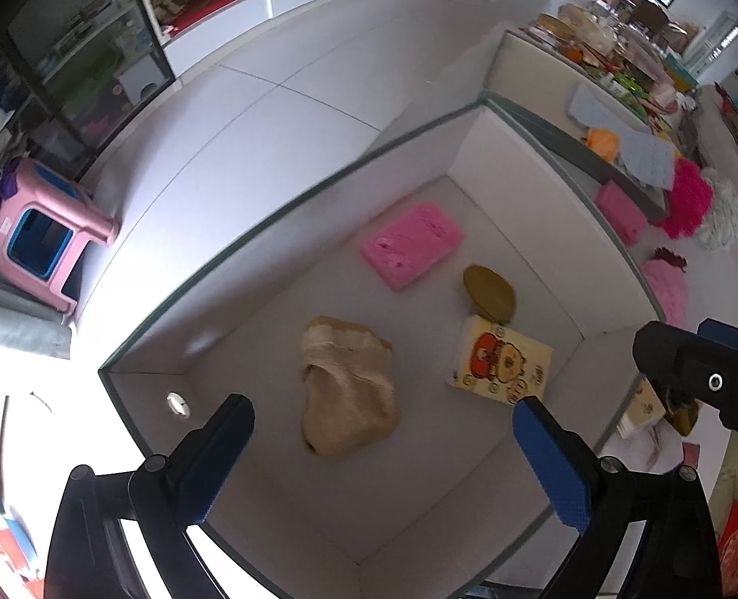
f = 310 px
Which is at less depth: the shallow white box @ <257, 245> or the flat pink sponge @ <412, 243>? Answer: It's the shallow white box.
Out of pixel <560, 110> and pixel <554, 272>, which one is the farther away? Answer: Pixel <560, 110>, it's more distant.
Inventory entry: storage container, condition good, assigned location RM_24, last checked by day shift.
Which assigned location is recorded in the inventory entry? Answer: RM_24
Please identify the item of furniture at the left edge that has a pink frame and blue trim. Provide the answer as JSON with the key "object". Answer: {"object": "stool"}
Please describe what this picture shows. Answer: The picture shows a pale, dark-rimmed open box containing several small items, viewed past dark gripper fingers with blue pads, with a tiled floor and assorted household objects around it.
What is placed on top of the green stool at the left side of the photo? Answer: The stool is pink, not green.
